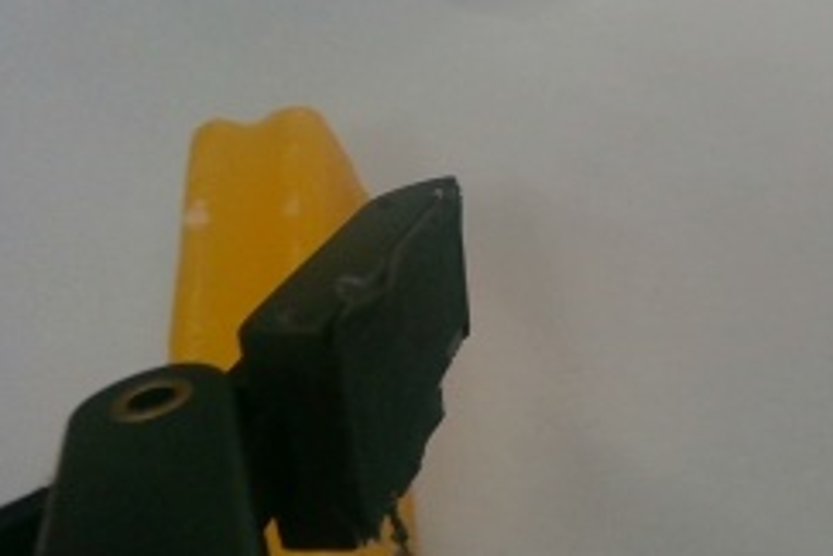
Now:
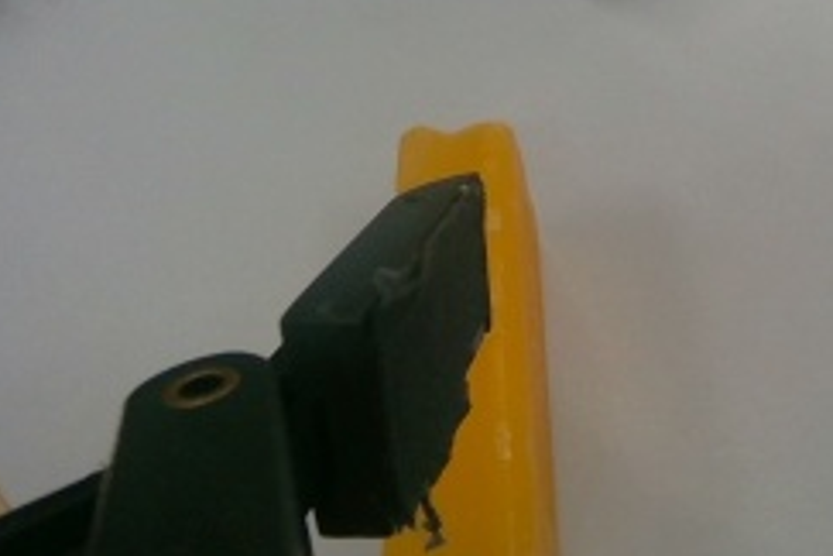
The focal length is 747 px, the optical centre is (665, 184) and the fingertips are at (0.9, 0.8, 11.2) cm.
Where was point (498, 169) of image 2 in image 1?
[301, 154]
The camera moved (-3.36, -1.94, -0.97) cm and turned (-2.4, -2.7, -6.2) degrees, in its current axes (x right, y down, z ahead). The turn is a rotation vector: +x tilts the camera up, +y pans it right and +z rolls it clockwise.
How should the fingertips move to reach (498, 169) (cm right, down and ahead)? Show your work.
Same point in image 1: (301, 154)
Lens distortion: small
Without the rotation = (301, 154) rotated by (2.4, 2.7, 6.2) degrees = (349, 87)
Shift in x = 349 - 498 = -149 px
Pixels from centre = 349 - 665 = -316 px
Depth = (focal length * move right - pixels from centre * move ahead) / shift = (747 * (-3.36) - (-316) * (-0.97)) / (-149) = (-2509.92 - 306.52) / (-149) = -2816.44 / (-149) = 18.9 cm
Right of the camera = (x - centre x) * depth / focal length = (498 - 665) * 18.9 / 747 = -4.2 cm
Down from the camera = (y - centre y) * depth / focal length = (169 - 184) * 18.9 / 747 = -0.4 cm
Offset = (right, down, depth) - fingertips = (-4.2, -0.4, 18.9) - (0.9, 0.8, 11.2) = (-5.1, -1.2, 7.7) cm
Between the fingers? no
